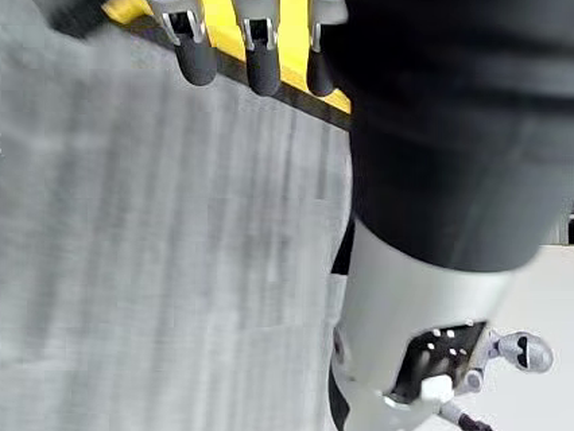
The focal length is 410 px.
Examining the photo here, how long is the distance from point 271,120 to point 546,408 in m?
0.652

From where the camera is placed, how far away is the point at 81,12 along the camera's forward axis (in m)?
0.543

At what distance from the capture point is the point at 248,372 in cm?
74.1

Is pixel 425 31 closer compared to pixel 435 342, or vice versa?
pixel 425 31

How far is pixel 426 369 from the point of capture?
0.111 metres

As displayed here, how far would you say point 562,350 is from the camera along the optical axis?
23.56 inches

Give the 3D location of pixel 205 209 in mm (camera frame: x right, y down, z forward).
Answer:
(-131, -11, 678)

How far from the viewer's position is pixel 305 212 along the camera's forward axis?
0.827 meters

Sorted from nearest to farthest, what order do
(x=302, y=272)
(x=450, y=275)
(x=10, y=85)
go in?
1. (x=450, y=275)
2. (x=10, y=85)
3. (x=302, y=272)

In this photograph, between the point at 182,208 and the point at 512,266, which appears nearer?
the point at 512,266

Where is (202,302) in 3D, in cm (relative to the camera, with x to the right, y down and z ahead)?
(-13.3, 13.8, 67.6)

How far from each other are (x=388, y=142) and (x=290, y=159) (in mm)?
743

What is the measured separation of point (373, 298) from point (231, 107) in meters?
0.658

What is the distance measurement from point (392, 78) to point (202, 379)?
69.5 centimetres

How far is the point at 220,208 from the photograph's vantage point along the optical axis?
697mm

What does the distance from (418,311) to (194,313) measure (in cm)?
61.3

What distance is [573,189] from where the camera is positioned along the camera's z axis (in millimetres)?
69

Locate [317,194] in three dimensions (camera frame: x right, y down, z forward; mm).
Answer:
(66, -45, 853)

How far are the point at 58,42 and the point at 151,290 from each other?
14.01 inches

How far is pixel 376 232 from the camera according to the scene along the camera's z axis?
0.284ft

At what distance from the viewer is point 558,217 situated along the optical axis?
0.252ft

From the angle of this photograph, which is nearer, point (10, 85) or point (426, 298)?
point (426, 298)

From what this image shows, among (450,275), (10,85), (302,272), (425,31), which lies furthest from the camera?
(302,272)
